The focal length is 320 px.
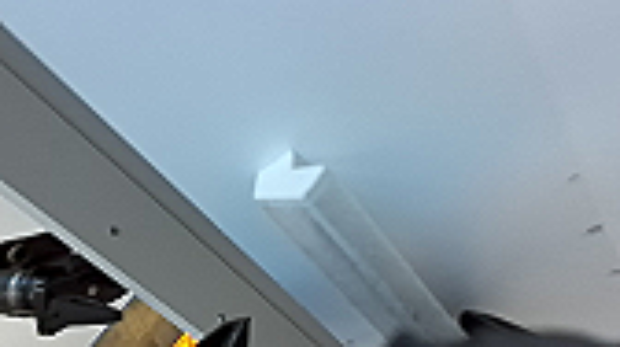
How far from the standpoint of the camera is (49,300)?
1.016 feet

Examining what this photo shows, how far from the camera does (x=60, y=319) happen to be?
0.309m

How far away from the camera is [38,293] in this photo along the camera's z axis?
312mm
